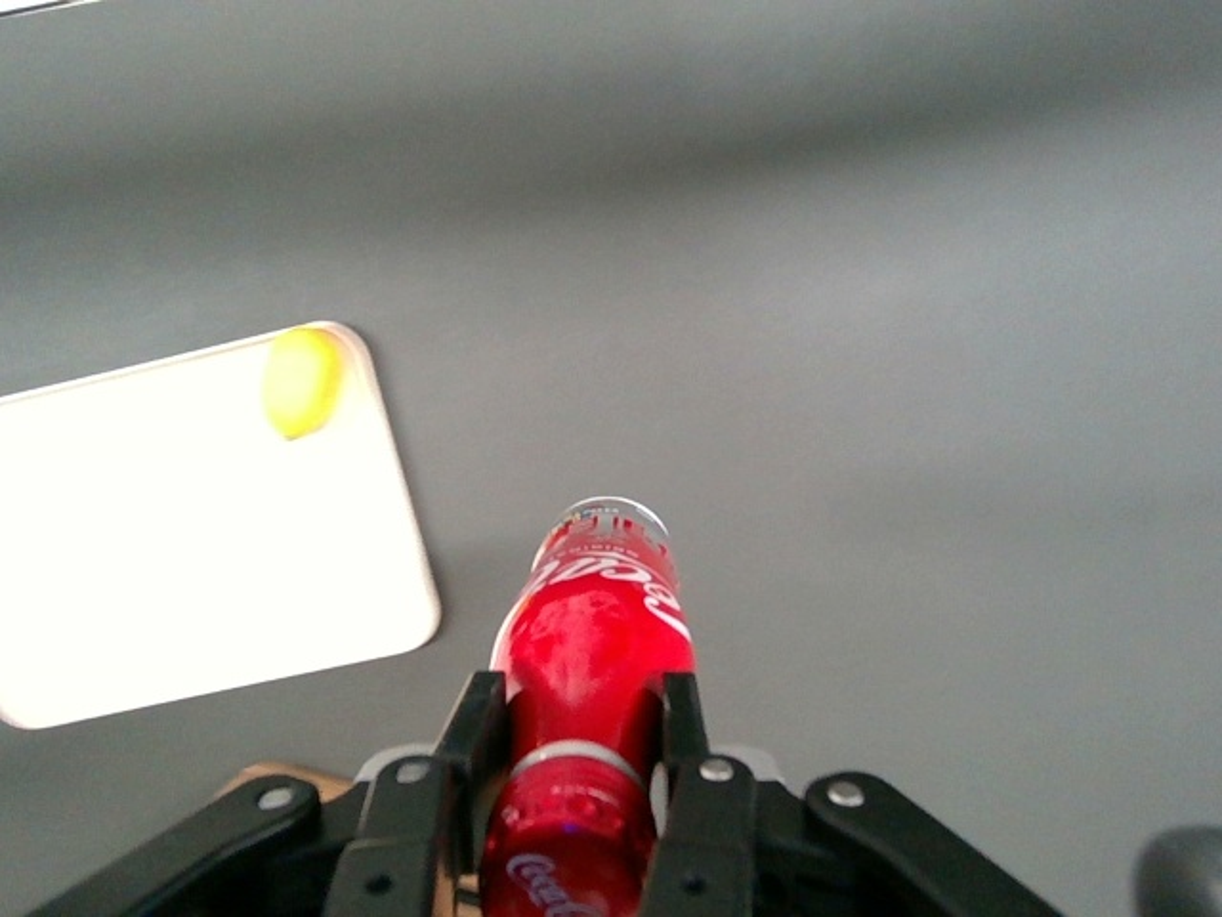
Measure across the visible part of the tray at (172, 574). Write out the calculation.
Actual span ≈ 26.3 cm
Edges: (158, 361), (226, 688)
Span in the image = sqrt((226 - 158)^2 + (688 - 361)^2) = 334 px
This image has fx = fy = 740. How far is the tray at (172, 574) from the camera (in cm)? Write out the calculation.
Depth = focal length * actual span / span in the image = 740 * 26.3 / 334 = 58.3 cm
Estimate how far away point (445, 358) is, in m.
0.551
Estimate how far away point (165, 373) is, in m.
0.550
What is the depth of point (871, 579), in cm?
57.8
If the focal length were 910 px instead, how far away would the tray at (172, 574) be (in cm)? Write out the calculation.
Depth = focal length * actual span / span in the image = 910 * 26.3 / 334 = 71.7 cm
